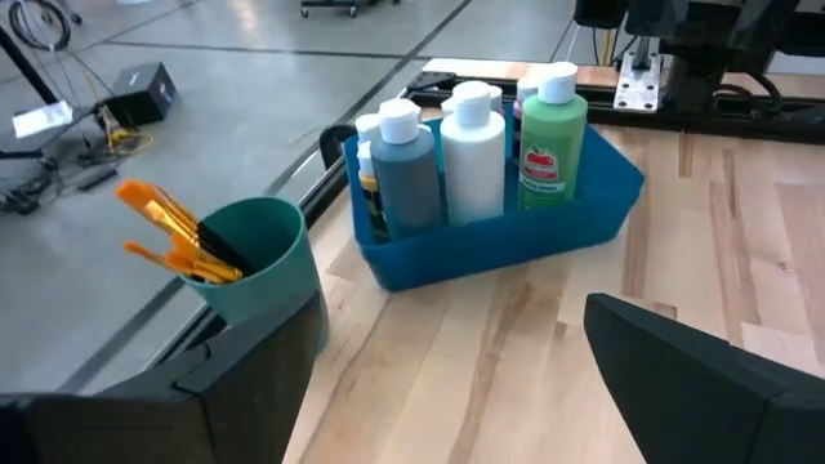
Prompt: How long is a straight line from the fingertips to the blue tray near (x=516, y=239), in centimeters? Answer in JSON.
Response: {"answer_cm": 26.4}

